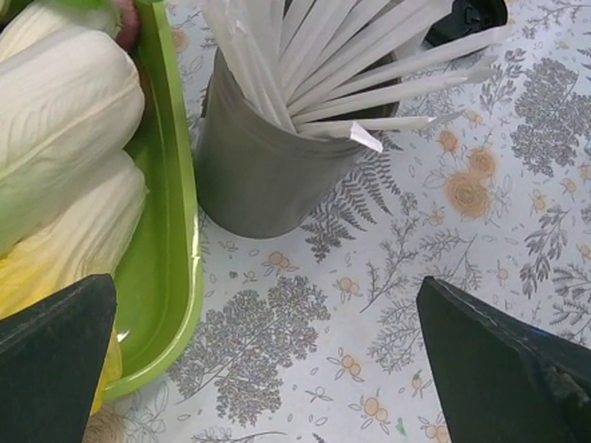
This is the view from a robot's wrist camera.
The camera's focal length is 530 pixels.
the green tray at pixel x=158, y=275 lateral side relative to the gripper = left
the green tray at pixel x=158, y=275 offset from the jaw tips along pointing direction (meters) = 0.13
